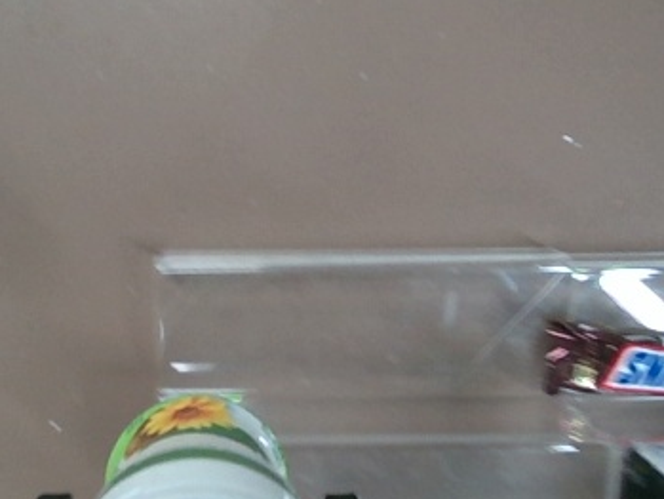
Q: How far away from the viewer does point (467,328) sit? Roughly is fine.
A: 0.44 metres
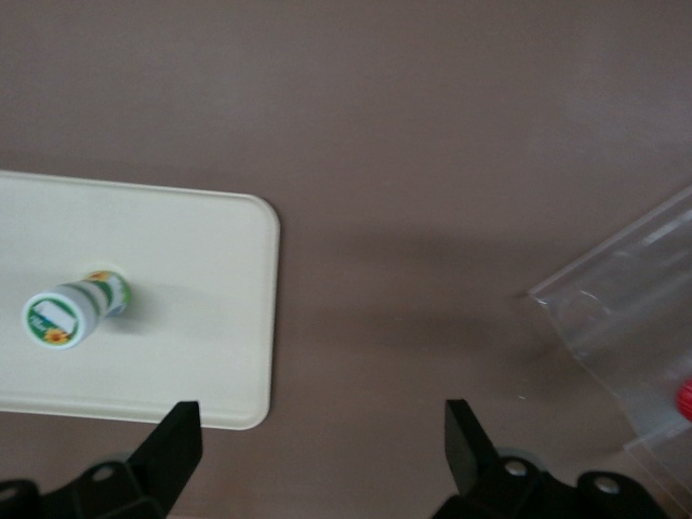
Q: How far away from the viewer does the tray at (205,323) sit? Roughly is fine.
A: 0.45 metres
